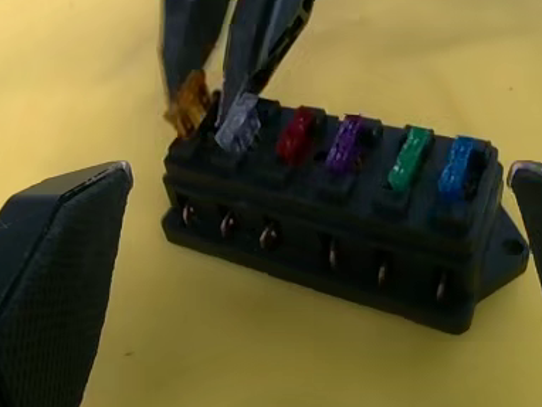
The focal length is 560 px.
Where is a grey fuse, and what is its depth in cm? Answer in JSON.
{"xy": [236, 124], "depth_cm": 15.9}
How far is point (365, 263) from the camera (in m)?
0.149
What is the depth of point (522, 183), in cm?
9.8
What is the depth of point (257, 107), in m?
0.166
